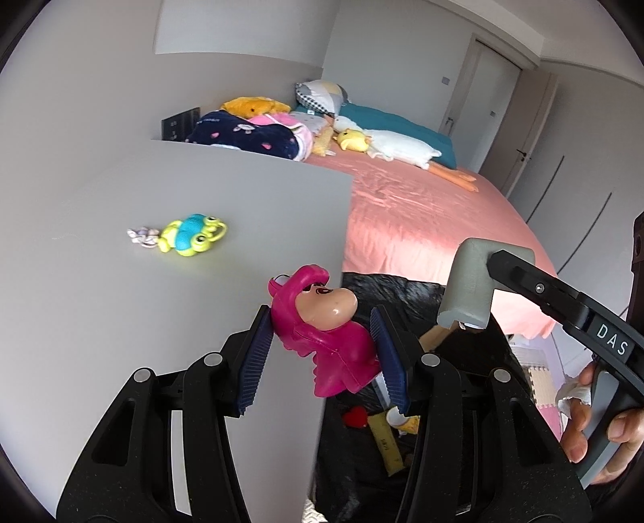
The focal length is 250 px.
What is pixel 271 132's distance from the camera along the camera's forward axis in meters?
0.574

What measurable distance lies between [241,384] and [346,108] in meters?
2.043

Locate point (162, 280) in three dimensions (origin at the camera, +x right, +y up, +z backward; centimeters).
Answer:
(-15.8, -2.2, -20.4)

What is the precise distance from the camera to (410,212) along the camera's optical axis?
102.4cm

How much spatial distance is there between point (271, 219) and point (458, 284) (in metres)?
0.237

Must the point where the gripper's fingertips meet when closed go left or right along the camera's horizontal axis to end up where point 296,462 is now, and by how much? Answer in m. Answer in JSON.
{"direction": "left", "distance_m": 0.019}

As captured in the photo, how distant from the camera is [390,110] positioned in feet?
8.078

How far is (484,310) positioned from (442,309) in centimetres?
2.7

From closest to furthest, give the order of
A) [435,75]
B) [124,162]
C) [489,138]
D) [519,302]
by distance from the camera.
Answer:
[124,162] → [519,302] → [435,75] → [489,138]

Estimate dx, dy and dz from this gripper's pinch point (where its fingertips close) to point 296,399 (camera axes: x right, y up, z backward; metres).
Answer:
(-0.020, -0.071, -0.032)

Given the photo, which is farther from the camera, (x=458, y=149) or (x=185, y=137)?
(x=458, y=149)

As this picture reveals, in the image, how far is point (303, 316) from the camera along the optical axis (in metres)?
0.102

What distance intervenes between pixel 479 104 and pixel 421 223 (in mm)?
3726

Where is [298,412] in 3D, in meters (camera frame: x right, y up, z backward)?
(-0.019, -0.113, -0.156)

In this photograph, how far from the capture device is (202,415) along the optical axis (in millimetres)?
50

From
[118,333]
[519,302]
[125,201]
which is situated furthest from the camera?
[519,302]

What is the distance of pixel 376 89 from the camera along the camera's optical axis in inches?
91.21

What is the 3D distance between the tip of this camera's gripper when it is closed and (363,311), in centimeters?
30.5

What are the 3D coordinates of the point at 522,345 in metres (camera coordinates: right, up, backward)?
(1.308, -0.583, -1.183)

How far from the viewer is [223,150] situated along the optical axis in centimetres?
43.7

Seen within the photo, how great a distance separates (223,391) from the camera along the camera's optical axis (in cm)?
6.5

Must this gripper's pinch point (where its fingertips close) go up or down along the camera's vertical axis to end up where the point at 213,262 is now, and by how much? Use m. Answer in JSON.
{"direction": "up", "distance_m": 0.030}

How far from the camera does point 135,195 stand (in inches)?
11.17

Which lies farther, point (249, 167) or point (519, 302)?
point (519, 302)

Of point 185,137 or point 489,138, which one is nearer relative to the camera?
point 185,137

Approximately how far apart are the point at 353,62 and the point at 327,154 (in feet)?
6.035

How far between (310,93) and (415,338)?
1893 mm
